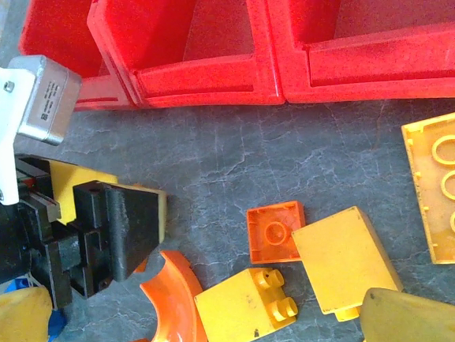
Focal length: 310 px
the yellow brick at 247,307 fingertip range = 7 cm
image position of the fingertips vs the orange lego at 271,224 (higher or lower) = lower
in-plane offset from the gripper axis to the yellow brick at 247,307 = right 2 cm / down 5 cm
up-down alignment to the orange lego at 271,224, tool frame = down 2 cm
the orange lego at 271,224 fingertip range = 9 cm
